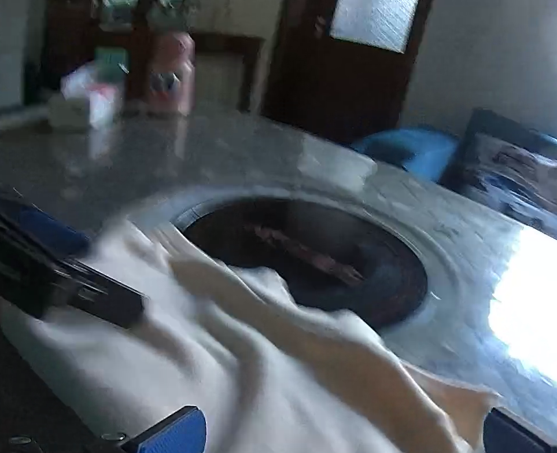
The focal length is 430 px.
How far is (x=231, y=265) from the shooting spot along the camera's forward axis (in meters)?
0.34

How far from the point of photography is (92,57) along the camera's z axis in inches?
134.26

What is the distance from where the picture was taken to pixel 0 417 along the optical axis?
176mm

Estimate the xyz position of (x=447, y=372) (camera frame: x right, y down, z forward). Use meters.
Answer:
(0.111, 0.095, 0.255)

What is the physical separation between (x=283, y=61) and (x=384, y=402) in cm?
254.4

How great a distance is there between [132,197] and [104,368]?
0.27 m

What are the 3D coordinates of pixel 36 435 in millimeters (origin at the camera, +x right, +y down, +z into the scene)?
(-126, 95, 172)

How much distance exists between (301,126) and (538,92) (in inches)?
55.14

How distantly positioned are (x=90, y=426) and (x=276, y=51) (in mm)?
2532

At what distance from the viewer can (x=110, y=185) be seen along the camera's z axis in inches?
17.60

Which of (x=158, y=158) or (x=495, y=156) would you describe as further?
(x=495, y=156)

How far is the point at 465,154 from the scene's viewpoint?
1728mm

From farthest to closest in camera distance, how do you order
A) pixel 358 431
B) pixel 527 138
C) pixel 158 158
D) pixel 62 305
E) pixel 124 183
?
1. pixel 527 138
2. pixel 158 158
3. pixel 124 183
4. pixel 358 431
5. pixel 62 305

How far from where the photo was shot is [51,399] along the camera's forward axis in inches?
7.61

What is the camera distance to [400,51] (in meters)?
2.22

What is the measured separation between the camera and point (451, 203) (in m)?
0.57

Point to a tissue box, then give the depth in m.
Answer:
(78, 98), 0.607 m

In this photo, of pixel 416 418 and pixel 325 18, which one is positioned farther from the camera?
pixel 325 18
